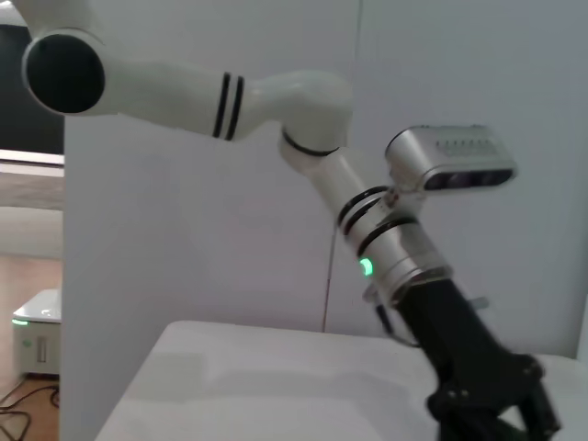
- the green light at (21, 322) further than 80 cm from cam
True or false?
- True.
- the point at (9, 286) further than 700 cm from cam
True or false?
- False.
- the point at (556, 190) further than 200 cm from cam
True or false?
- False.
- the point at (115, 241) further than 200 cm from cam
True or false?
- False.
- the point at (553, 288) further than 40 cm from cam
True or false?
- True.
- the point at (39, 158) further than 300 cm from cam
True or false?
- True.
